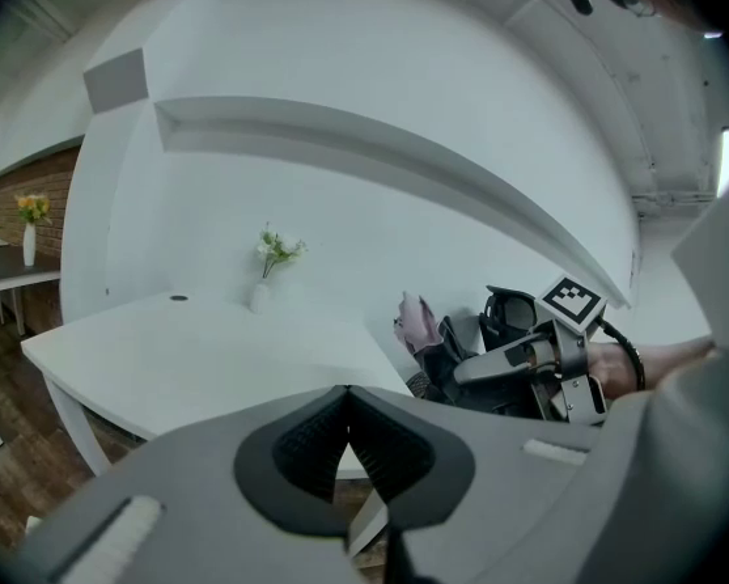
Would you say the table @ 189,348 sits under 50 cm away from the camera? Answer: yes
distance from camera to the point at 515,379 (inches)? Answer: 6.3 in, roughly.
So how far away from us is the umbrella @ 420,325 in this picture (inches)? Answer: Roughly 10.7 in from the viewpoint.
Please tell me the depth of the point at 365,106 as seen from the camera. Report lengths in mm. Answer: It's roughly 509 mm from the lens.
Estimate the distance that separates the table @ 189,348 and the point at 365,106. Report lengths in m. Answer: They're about 0.849 m apart.
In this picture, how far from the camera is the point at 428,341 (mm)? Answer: Roughly 253 mm from the viewpoint.
